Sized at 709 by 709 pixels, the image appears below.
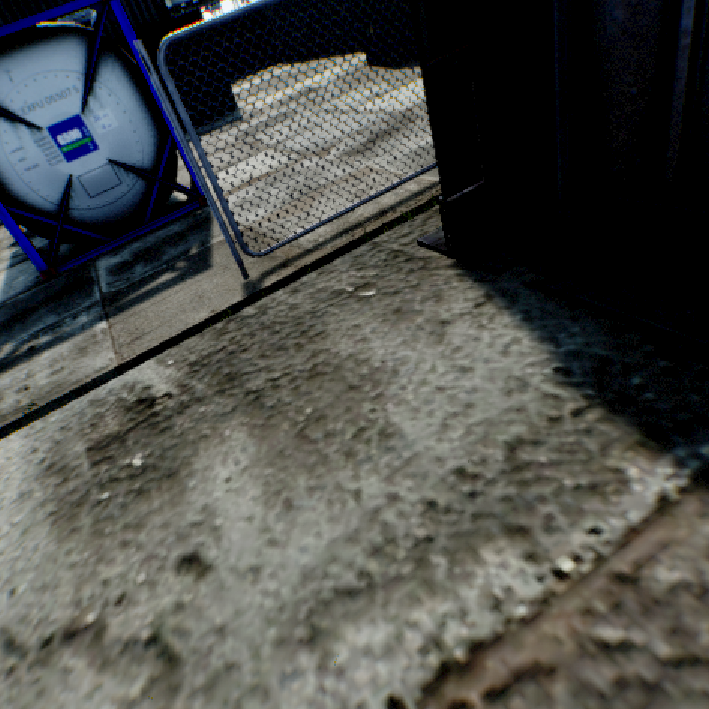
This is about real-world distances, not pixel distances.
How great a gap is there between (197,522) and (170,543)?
0.13 m

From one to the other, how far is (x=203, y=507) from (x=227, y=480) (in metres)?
0.15

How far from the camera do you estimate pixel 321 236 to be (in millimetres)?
5437

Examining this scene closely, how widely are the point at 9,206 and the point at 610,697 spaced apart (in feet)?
28.1

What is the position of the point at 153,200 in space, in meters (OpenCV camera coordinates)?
(-3.28, -2.51, 7.67)

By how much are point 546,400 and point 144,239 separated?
714 centimetres

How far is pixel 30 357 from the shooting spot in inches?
201

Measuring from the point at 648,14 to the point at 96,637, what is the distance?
3098 millimetres

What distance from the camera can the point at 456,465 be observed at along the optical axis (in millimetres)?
1873

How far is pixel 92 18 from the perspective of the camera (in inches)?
305

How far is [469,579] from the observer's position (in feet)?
4.98

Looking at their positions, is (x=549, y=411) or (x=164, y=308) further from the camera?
(x=164, y=308)

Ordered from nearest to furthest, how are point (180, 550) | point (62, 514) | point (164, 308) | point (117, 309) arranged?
point (180, 550)
point (62, 514)
point (164, 308)
point (117, 309)

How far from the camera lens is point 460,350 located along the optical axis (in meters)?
2.41

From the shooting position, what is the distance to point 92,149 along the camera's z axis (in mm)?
6956

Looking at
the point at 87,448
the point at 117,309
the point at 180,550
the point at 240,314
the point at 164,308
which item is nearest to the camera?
the point at 180,550

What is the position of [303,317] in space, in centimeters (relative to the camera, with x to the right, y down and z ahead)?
(-34, -24, 310)

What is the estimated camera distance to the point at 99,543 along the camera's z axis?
204 centimetres

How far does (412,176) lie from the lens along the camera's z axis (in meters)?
5.60

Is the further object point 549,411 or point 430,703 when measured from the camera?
point 549,411

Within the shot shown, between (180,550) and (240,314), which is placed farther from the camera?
(240,314)

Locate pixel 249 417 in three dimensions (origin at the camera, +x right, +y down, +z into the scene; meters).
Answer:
(-0.55, 0.33, 2.45)

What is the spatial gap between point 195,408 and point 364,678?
1.69 m
